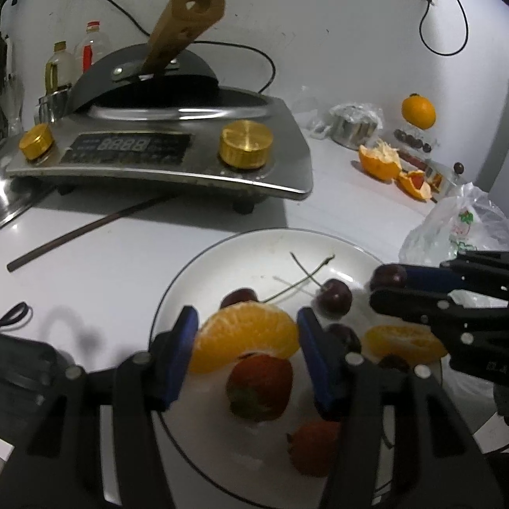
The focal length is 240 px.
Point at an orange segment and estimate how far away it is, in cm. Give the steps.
Position in the image: (244, 336)
Endpoints: (235, 304), (244, 354)
Span in pixels = sqrt((244 - 235)^2 + (354 - 304)^2) = 51 px
True span: about 2.4 cm
Distance from the camera = focal length * true span / span in pixels = 240 * 2.4 / 51 = 11.3 cm
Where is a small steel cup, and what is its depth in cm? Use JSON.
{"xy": [354, 127], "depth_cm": 46.8}
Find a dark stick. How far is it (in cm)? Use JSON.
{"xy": [85, 230], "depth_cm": 19.3}
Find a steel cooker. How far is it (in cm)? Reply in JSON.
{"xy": [168, 156], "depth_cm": 17.3}
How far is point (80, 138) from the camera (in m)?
0.177
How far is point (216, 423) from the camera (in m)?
0.097
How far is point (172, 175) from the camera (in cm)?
16.7
